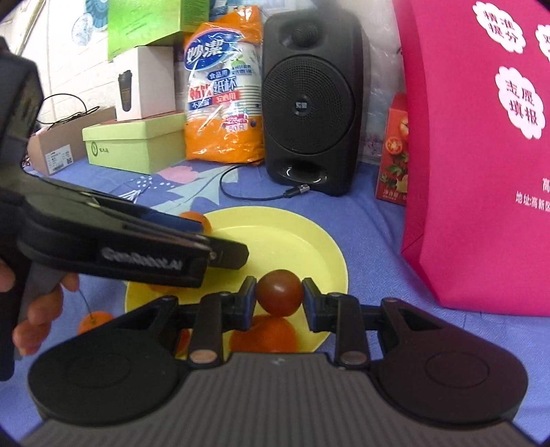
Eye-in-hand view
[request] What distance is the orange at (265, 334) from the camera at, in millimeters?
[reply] 134 millimeters
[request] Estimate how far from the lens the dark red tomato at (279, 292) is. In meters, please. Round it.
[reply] 0.12 meters
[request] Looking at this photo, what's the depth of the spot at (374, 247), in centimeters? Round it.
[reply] 23 centimeters
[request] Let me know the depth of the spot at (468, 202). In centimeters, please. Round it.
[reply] 15 centimeters
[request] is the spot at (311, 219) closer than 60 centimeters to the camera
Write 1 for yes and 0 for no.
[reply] 1
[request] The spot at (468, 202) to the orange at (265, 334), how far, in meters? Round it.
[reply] 0.16 meters
